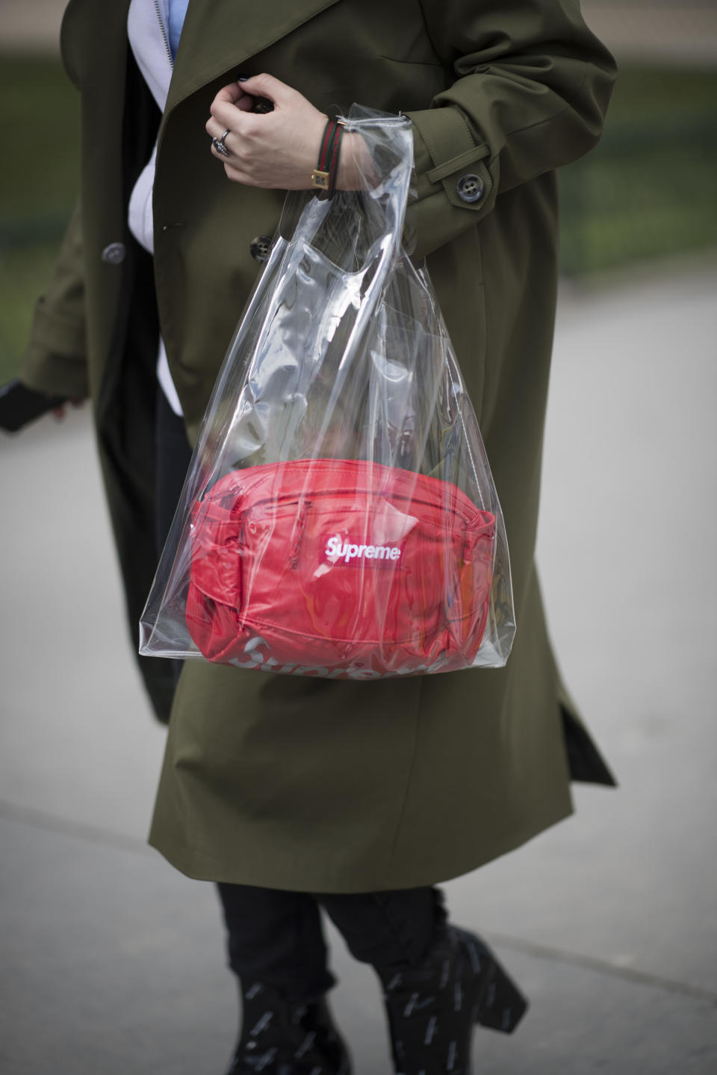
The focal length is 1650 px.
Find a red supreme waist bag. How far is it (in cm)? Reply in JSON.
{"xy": [339, 571], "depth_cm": 157.4}
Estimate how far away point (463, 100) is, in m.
1.632
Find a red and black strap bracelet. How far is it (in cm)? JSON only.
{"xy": [328, 158], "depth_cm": 162.1}
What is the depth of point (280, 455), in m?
1.660
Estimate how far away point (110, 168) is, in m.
1.901
